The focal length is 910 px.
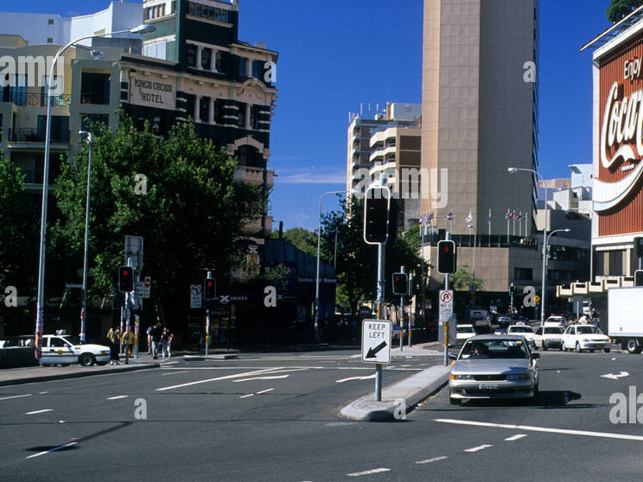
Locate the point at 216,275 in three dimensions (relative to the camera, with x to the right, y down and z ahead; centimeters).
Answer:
(-623, 208, 5555)

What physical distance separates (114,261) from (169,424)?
35.7 metres

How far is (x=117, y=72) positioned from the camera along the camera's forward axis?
62453mm

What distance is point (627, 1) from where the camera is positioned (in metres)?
74.4

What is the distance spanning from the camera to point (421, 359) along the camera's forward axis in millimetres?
39055

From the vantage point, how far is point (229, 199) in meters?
53.8

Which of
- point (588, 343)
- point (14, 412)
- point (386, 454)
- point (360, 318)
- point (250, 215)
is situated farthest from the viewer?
point (360, 318)

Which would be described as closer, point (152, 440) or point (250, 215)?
point (152, 440)

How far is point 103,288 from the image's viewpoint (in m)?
52.0

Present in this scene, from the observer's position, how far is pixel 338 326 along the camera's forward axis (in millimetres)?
66885

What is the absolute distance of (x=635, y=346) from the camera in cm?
4508

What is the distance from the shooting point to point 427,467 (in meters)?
11.6

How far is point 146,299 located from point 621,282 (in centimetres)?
3671

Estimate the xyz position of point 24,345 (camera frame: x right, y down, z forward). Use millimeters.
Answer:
(-12756, 4525, 40882)

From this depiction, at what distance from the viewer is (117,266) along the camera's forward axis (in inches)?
2023

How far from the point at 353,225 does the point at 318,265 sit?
28.9 feet

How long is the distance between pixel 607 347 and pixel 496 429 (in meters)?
34.9

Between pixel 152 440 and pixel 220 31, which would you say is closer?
pixel 152 440

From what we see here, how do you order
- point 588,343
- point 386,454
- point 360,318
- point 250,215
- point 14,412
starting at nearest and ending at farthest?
point 386,454 → point 14,412 → point 588,343 → point 250,215 → point 360,318

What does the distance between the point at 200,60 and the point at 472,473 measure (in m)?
59.6

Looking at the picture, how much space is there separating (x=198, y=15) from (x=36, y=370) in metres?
39.1

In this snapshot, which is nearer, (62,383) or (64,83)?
(62,383)

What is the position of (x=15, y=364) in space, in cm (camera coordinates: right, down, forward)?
(-1153, 468, 3585)
